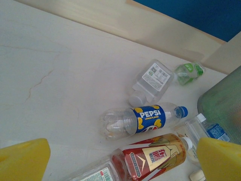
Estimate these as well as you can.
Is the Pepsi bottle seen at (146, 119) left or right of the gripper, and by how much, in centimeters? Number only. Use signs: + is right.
5.1
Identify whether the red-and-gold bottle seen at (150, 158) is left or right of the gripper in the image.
right
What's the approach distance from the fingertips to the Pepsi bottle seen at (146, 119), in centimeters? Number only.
18.2
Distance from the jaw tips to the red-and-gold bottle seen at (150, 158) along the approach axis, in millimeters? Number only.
110
